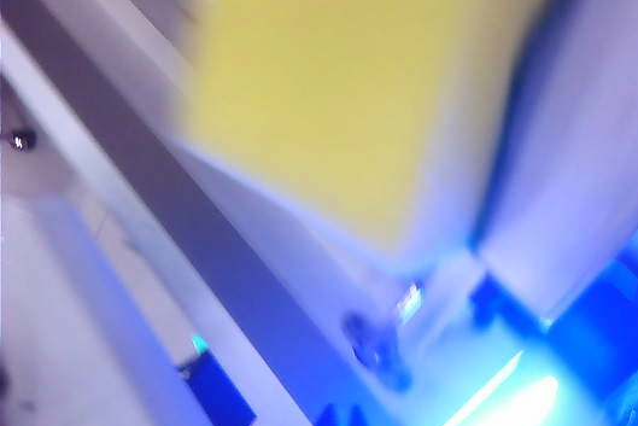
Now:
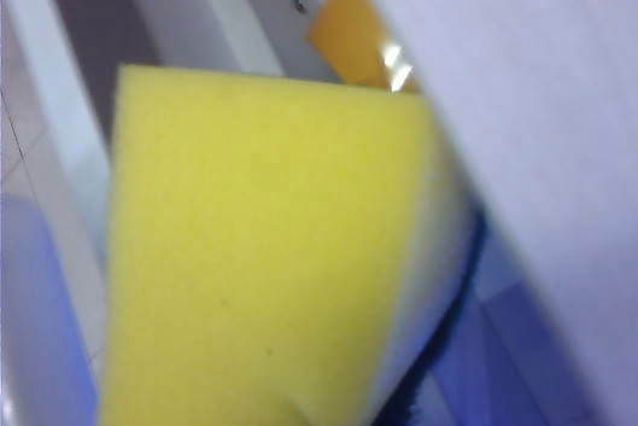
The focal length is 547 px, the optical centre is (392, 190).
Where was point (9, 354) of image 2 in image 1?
[57, 257]
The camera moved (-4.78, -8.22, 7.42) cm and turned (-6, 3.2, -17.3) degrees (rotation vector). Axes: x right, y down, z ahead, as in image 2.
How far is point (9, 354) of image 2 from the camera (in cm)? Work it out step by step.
In image 1: (57, 257)
Lens distortion: small
Corrected for the turn = (57, 257) rotated by (6, -3.2, 17.3) degrees = (17, 90)
Parallax in y = 90 - 354 = -264 px
Pixels from centre = 90 - 190 = -100 px
Depth = (focal length * move down - pixels from centre * move ahead) / parallax = (547 * (-8.22) - (-100) * 7.42) / (-264) = (-4496.34 - (-742)) / (-264) = -3754.34 / (-264) = 14.2 cm
